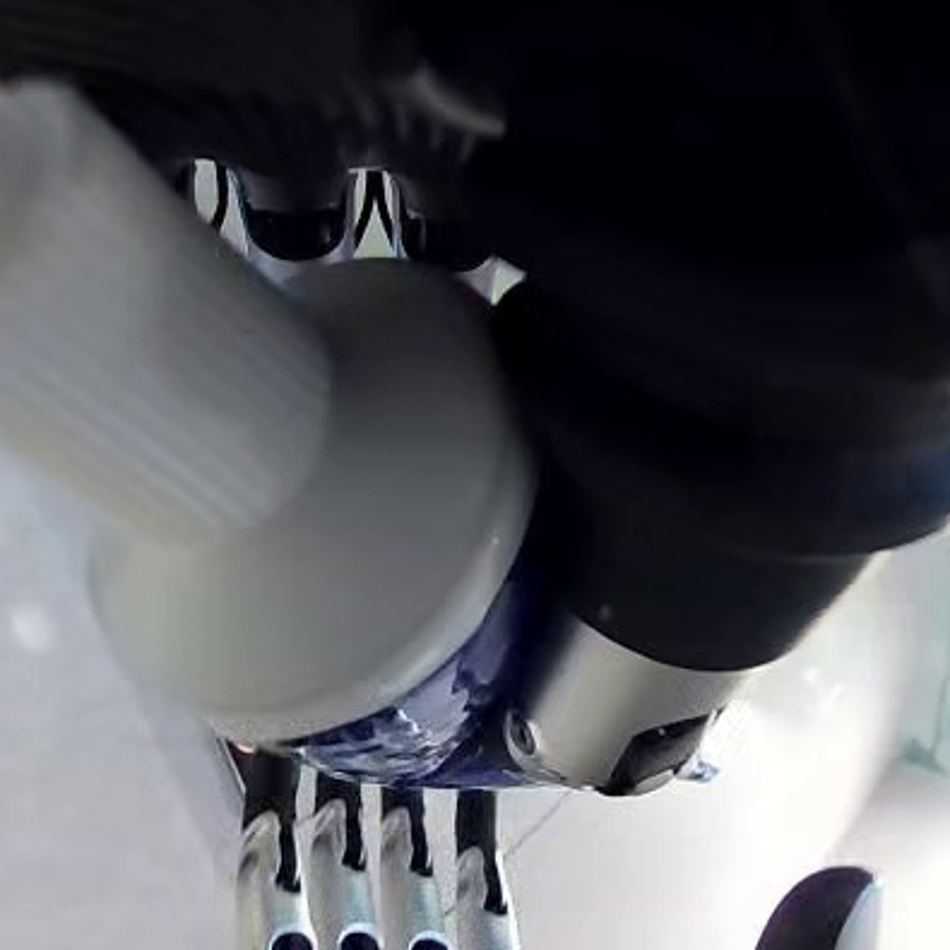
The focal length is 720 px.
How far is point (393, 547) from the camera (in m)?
0.074
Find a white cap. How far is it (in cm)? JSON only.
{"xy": [42, 285], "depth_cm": 5.6}
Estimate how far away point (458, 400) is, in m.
0.075
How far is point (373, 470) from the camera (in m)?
0.074
